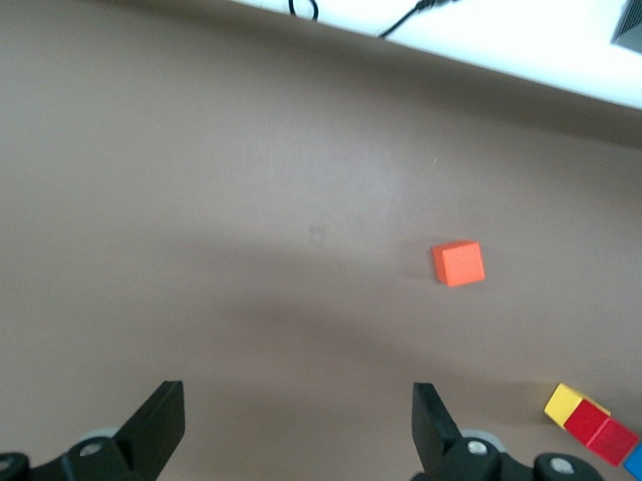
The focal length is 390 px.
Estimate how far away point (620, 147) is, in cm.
54.1
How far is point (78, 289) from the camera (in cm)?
54.1
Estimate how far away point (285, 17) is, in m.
0.512
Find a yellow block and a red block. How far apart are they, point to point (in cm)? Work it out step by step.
Yellow block: pixel (565, 400), depth ≈ 55.1 cm
Red block: pixel (587, 420), depth ≈ 50.9 cm
Difference across the image ≈ 1.0 cm
Depth difference = 55.1 - 50.9 = 4.2 cm
Total distance = √(difference across the image² + depth difference²) = √(1.0² + 4.2²) = 4.3 cm
